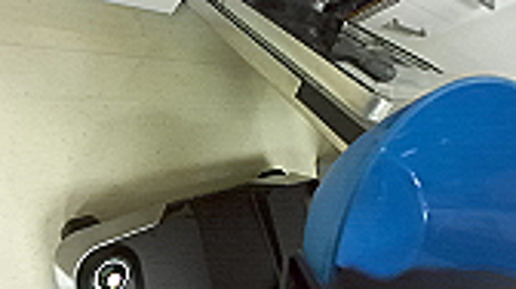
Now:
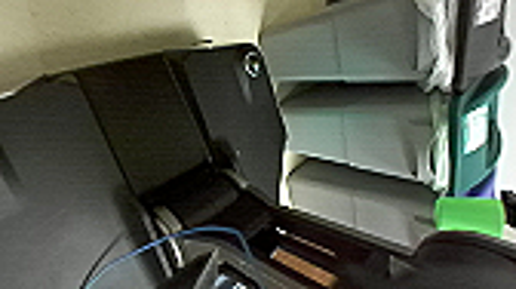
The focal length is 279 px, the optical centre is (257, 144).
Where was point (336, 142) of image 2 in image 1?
hidden
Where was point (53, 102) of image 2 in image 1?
[177, 232]
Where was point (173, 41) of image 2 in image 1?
[248, 167]
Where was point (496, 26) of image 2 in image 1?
out of view
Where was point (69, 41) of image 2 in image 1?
[174, 168]
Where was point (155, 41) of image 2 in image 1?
[235, 168]
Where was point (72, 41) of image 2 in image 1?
[176, 168]
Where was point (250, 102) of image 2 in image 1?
hidden
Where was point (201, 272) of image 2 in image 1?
on the gripper
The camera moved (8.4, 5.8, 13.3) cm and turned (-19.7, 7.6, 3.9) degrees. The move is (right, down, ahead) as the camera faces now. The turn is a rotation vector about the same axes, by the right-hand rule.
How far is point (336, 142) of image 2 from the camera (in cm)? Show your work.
Match in image 1: hidden, so can't triangulate
Depth by eye ≈ 99.0 cm
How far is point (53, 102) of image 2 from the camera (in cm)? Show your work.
Match in image 1: (177, 232)
Lens distortion: small
Corrected for the turn = (177, 232) rotated by (19.7, -7.6, -3.9) degrees = (143, 141)
Parallax in x = 143 - 53 = 90 px
Pixels from centre = 143 - 257 = -114 px
Depth = (focal length · move right - pixels from centre · move ahead) / parallax = (279 · 8.4 - (-114) · 13.3) / 90 = (2343.6 - (-1516.2)) / 90 = 3859.8 / 90 = 42.9 cm
